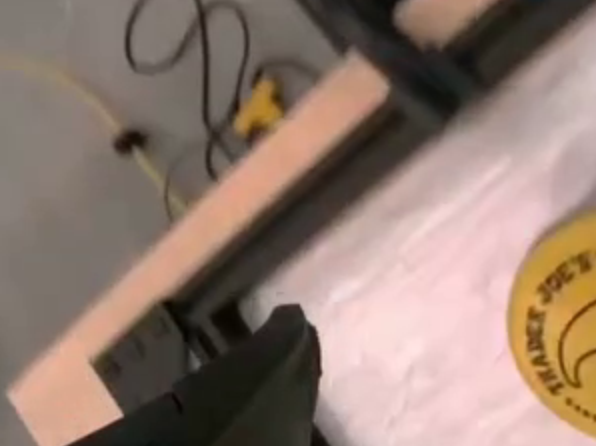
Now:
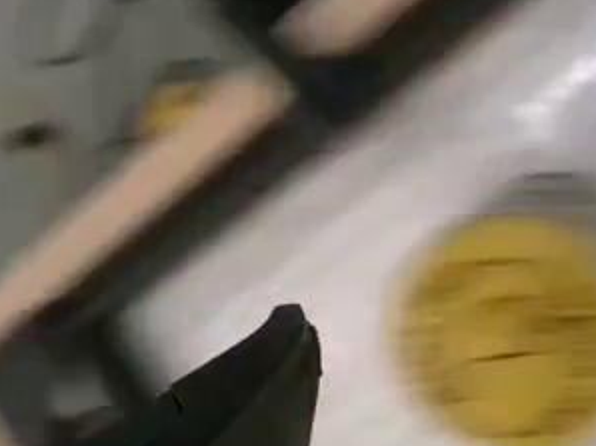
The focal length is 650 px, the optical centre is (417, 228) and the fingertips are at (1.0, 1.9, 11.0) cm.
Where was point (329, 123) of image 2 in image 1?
[436, 109]
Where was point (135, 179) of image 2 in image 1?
[251, 168]
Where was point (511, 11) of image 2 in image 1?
out of view
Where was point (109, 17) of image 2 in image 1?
[202, 25]
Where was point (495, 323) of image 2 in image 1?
out of view
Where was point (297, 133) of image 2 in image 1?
[405, 121]
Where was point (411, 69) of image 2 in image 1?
[507, 57]
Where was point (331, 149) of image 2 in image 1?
[441, 135]
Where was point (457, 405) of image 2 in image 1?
[566, 394]
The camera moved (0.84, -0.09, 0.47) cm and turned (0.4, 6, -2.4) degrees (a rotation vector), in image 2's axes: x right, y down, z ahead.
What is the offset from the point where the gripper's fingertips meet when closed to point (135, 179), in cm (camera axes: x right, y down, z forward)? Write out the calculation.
In image 1: (251, 168)
Lens distortion: too large to triangulate
Depth by eye: about 24.1 cm
Right of the camera = (x - centre x) * depth / focal length = (135 - 417) * 24.1 / 650 = -10.5 cm
Down from the camera = (y - centre y) * depth / focal length = (179 - 228) * 24.1 / 650 = -1.8 cm
From the fingertips = (right, down, depth) - fingertips = (-10.5, -1.8, 24.1) - (1.0, 1.9, 11.0) = (-11.5, -3.7, 13.1) cm
Is that point where the fingertips would close? no
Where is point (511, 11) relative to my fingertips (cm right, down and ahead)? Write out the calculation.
In image 1: out of view, so can't triangulate
Depth by eye: about 21.2 cm
Right of the camera = (x - centre x) * depth / focal length = (511 - 417) * 21.2 / 650 = 3.1 cm
Down from the camera = (y - centre y) * depth / focal length = (11 - 228) * 21.2 / 650 = -7.1 cm
From the fingertips = (right, down, depth) - fingertips = (3.1, -7.1, 21.2) - (1.0, 1.9, 11.0) = (2.1, -9.0, 10.2) cm
Is that point where the fingertips would close? no
